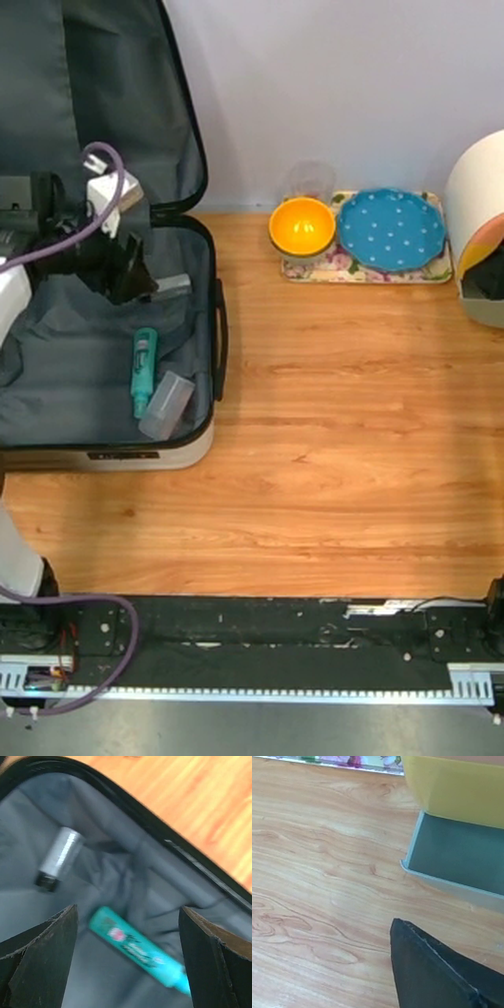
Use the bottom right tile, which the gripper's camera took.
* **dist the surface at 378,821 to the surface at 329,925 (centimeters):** 10.5
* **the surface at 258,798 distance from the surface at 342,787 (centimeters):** 9.2
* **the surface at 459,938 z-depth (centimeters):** 34.7
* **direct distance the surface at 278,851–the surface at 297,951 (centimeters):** 10.0
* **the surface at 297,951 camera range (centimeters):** 37.2
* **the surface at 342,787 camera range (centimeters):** 39.4
